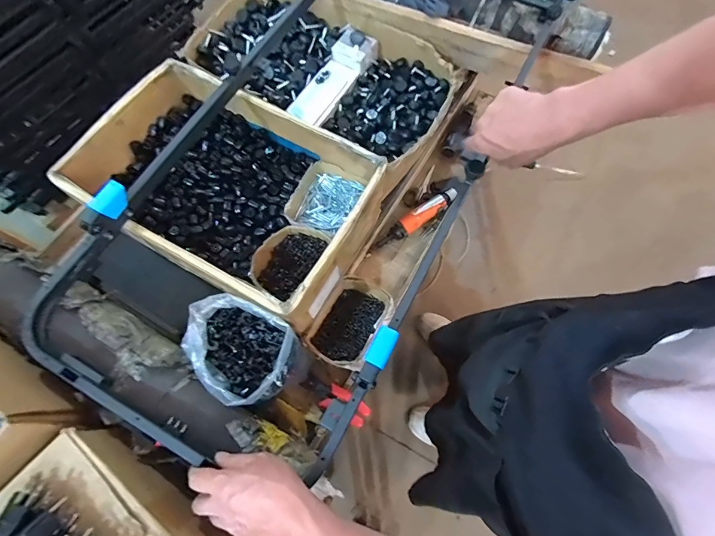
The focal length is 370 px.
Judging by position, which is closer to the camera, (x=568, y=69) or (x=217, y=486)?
(x=217, y=486)

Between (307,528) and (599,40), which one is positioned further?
(599,40)

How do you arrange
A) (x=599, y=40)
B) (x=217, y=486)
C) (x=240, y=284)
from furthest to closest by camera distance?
1. (x=599, y=40)
2. (x=240, y=284)
3. (x=217, y=486)

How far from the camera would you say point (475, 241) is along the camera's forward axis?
1.547m

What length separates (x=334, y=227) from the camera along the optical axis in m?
0.785

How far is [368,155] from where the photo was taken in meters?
0.695

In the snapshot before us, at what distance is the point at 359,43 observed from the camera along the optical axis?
882 mm

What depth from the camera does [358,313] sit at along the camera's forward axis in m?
0.764

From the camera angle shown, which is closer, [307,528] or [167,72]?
[307,528]

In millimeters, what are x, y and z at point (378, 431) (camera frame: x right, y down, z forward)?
(76, 587, 1338)

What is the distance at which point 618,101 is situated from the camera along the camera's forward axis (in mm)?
395

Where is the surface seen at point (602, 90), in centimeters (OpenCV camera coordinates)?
(26.3, -19.1, 40.0)

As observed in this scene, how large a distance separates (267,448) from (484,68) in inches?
36.73

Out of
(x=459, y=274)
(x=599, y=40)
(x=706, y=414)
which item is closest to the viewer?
(x=706, y=414)

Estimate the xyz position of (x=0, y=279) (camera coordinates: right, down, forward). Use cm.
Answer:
(-56.3, 1.9, 59.0)

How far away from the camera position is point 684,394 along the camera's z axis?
24.8cm

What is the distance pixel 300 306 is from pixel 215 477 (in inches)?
10.47

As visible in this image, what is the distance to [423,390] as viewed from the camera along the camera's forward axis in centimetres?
134.4

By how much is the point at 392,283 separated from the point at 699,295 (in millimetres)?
594

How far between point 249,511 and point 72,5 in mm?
1524

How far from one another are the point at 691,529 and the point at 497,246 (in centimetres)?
140.8

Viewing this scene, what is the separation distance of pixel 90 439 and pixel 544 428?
21.27 inches

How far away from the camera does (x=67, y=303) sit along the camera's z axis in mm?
582
